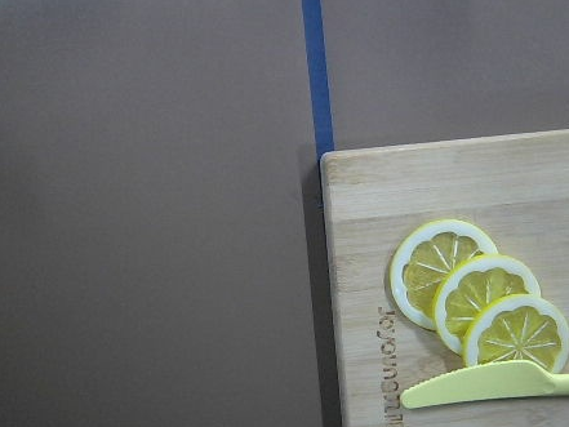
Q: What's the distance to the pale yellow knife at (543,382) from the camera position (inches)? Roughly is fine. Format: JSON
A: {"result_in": 13}
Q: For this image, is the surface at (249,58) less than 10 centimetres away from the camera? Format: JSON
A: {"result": false}
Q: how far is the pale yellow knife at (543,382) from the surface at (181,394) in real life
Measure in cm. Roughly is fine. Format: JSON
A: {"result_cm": 20}
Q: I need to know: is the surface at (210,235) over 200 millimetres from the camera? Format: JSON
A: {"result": true}
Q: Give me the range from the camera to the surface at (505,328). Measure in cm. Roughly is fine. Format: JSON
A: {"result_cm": 32}
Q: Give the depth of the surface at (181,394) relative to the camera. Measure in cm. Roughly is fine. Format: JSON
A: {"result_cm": 33}
